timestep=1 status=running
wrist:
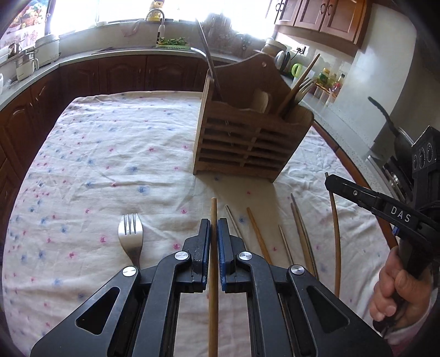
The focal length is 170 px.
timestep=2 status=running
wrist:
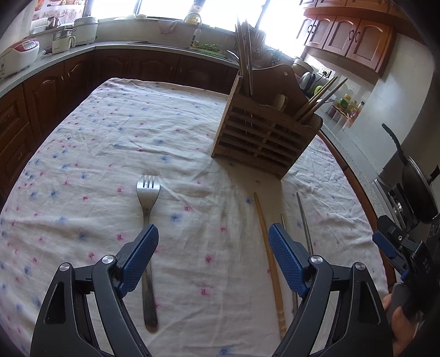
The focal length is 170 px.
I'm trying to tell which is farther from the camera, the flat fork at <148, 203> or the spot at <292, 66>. Of the flat fork at <148, 203> and the spot at <292, 66>, the more distant from the viewpoint is the spot at <292, 66>.
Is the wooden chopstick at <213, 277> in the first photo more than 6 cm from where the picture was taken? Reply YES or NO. YES
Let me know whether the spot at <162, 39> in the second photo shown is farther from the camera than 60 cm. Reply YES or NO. YES
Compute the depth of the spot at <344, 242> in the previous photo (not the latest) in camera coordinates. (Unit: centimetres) Measured from the camera, the spot at <344, 242> in the previous photo (not the latest) is 22.4 cm away.
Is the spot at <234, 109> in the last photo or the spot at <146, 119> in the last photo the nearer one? Of the spot at <234, 109> in the last photo and the spot at <146, 119> in the last photo, the lower depth value goes to the spot at <234, 109> in the last photo.
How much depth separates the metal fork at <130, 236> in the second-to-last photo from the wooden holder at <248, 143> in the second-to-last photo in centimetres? The wooden holder at <248, 143> in the second-to-last photo is more remote from the camera than the metal fork at <130, 236> in the second-to-last photo by 5.9 cm.
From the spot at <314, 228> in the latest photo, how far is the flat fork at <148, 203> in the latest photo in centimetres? Taking depth into account, the spot at <314, 228> in the latest photo and the flat fork at <148, 203> in the latest photo are 26.0 cm apart.
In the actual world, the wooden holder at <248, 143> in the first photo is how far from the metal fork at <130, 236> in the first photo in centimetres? The real-world distance between the wooden holder at <248, 143> in the first photo and the metal fork at <130, 236> in the first photo is approximately 18.2 cm.
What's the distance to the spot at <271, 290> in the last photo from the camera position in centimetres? Relative to the camera, the spot at <271, 290> in the last photo sits at a depth of 15.9 cm.
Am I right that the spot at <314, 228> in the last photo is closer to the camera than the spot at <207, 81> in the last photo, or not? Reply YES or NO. YES
